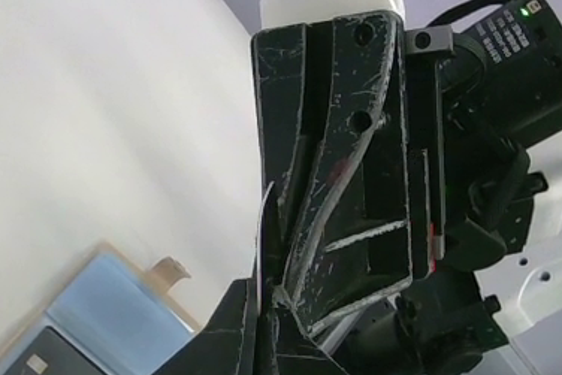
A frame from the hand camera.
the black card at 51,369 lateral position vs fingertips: 12.3 centimetres to the left
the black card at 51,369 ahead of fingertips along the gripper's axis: 7.7 centimetres
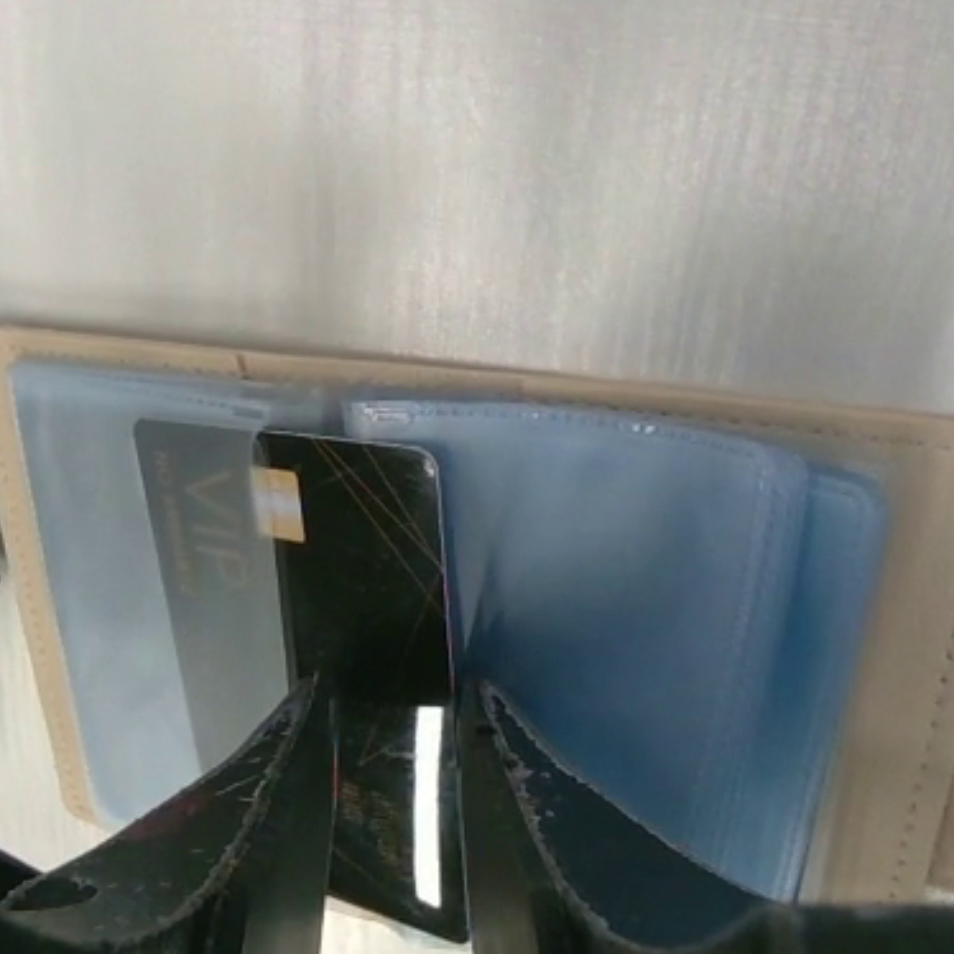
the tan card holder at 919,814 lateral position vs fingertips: 6.8 centimetres to the right
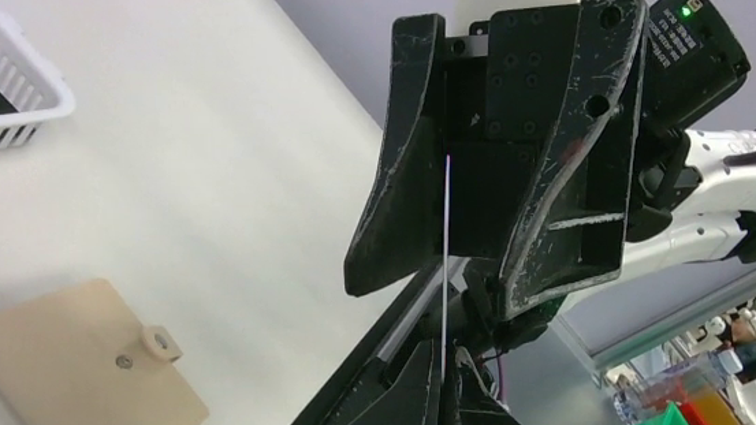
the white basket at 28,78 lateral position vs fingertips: 26.0 centimetres to the left
